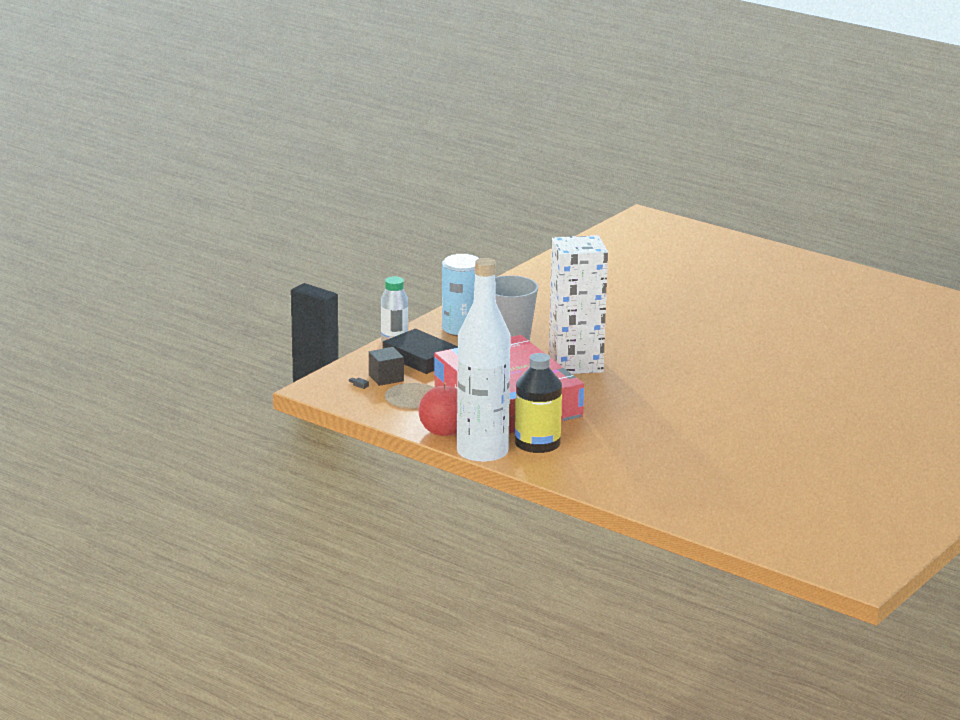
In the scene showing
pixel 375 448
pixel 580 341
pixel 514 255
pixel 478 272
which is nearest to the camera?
pixel 478 272

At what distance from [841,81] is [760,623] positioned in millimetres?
3394

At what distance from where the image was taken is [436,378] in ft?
12.050

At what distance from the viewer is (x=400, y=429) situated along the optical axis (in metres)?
3.544

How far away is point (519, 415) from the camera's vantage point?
347.0 centimetres

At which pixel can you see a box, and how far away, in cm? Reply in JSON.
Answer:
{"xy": [418, 349], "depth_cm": 374.4}

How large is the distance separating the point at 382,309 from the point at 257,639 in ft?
3.090

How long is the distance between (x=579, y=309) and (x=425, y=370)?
26.2cm

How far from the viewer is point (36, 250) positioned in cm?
620.0

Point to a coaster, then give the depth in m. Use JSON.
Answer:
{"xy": [407, 395], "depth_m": 3.641}

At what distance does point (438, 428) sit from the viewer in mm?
3493

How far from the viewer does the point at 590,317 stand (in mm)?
3691

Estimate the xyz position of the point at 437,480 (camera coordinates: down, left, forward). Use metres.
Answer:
(0.259, 0.091, 5.057)

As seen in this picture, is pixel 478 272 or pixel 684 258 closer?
pixel 478 272

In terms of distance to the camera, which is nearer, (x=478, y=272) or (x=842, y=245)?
(x=478, y=272)

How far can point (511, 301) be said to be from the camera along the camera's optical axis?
3.743 metres

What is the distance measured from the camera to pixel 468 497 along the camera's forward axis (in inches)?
196.43

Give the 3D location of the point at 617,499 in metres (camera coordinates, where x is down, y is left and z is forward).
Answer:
(0.199, -0.196, 3.352)

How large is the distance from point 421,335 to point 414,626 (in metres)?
0.909
